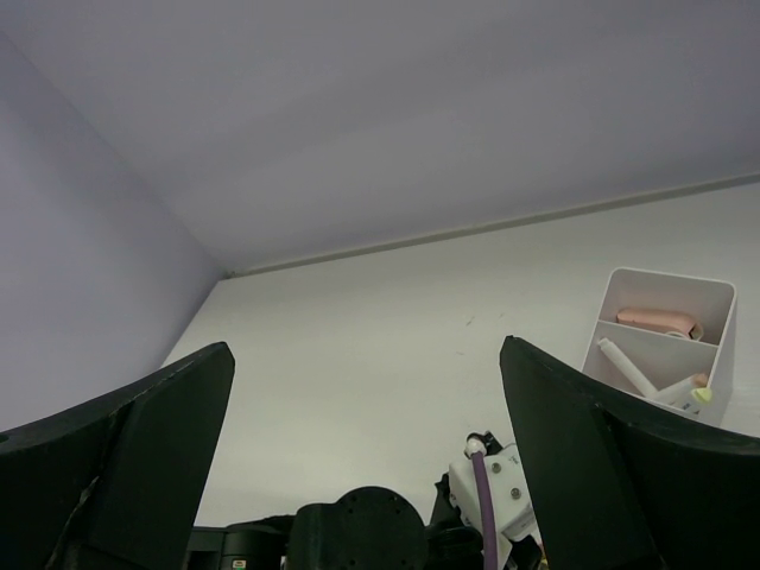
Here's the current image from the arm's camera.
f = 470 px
For alignment with the white divided container at column 666, row 359, the direction of travel is right.
The white divided container at column 666, row 359 sits 38.8 cm from the camera.
